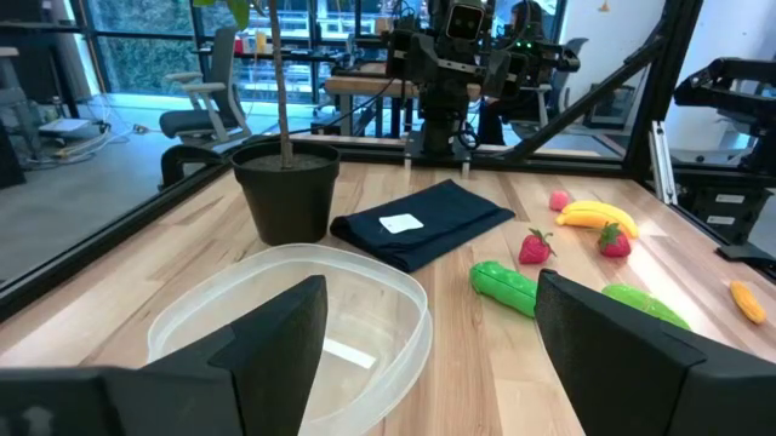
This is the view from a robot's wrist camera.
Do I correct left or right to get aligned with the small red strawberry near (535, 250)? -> right
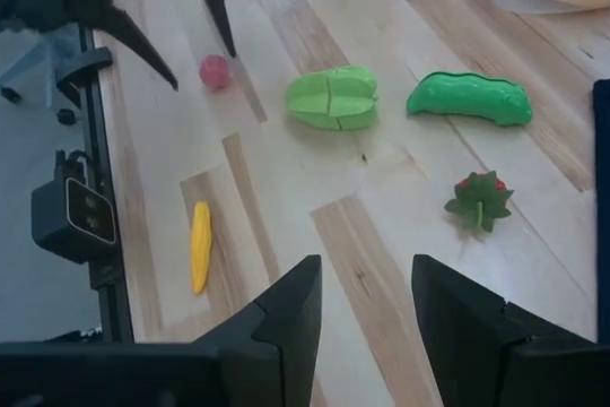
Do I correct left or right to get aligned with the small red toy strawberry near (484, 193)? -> right
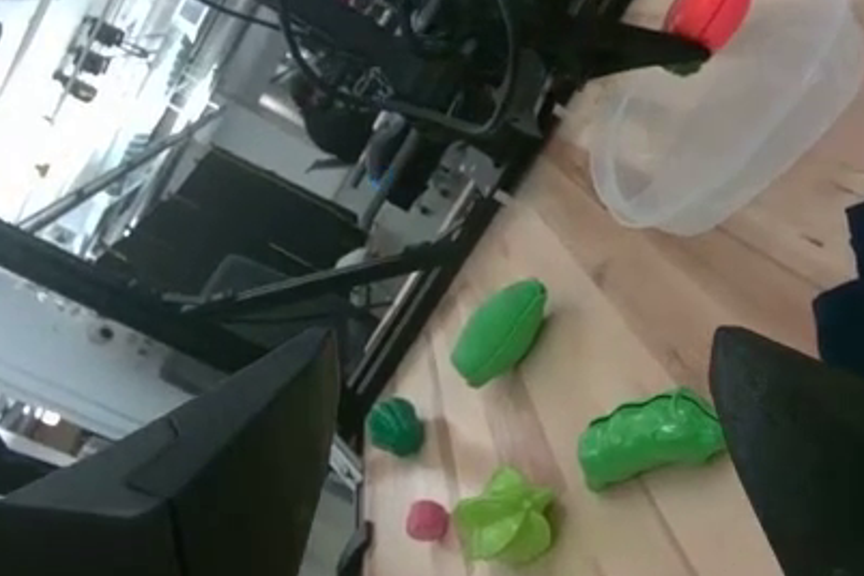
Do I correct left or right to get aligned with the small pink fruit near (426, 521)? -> left
